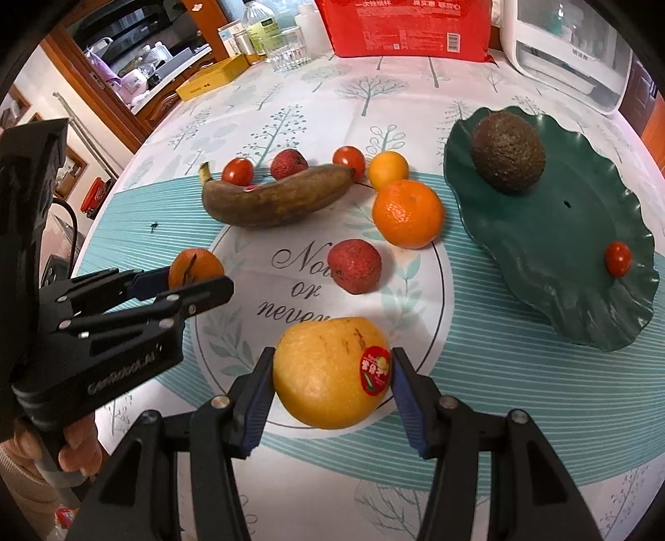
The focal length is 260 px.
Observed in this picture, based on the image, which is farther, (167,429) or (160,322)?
(160,322)

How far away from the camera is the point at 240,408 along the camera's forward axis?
7.3 cm

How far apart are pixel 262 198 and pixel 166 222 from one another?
169mm

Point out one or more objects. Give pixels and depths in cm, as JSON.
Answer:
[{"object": "browned banana", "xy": [274, 199], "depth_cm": 16.8}, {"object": "tree-print tablecloth", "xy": [519, 399], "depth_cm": 11.5}, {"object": "brown avocado", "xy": [508, 155], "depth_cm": 12.0}]

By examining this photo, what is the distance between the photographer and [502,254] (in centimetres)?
12.6

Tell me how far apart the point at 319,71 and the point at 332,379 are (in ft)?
1.489

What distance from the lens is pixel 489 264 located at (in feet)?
0.491

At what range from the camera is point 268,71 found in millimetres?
370

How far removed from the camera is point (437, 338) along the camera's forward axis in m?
0.143

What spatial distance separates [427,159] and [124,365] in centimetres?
24.6

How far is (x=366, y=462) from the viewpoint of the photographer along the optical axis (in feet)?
0.411

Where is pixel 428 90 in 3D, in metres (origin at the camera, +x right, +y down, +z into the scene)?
(0.120, -0.247, 0.234)

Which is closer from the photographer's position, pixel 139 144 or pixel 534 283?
pixel 534 283

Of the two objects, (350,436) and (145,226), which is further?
(145,226)

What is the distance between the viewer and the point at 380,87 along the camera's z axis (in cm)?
25.3

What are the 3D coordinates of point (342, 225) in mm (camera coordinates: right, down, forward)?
(7, -46, 186)

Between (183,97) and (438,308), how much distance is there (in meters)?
0.748

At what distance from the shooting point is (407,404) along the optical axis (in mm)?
84
